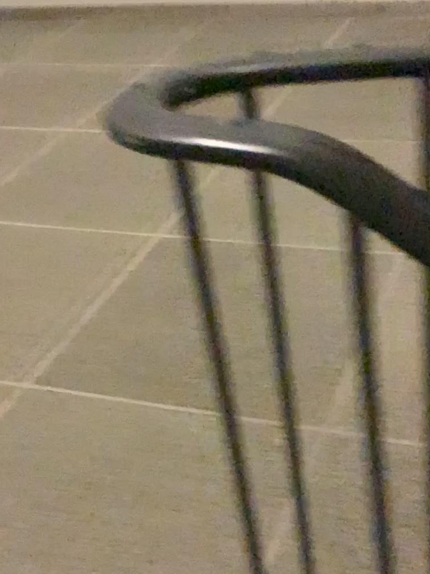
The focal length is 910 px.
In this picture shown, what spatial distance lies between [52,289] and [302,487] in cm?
100

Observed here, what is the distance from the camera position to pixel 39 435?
1822 millimetres

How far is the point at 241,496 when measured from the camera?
1341 millimetres

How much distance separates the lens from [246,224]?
2441 mm

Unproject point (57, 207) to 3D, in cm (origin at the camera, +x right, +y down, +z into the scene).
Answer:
(-47, -23, 274)

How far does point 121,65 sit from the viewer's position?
12.6 feet

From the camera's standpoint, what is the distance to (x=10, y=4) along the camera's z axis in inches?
186

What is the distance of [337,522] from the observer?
59.4 inches

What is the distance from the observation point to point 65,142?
3197mm

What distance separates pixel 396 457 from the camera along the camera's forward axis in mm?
1611

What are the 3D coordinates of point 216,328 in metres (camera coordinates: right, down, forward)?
(0.00, 0.08, 1.81)

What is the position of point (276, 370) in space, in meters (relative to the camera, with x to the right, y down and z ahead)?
(0.07, 0.09, 0.98)

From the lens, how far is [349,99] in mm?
3147
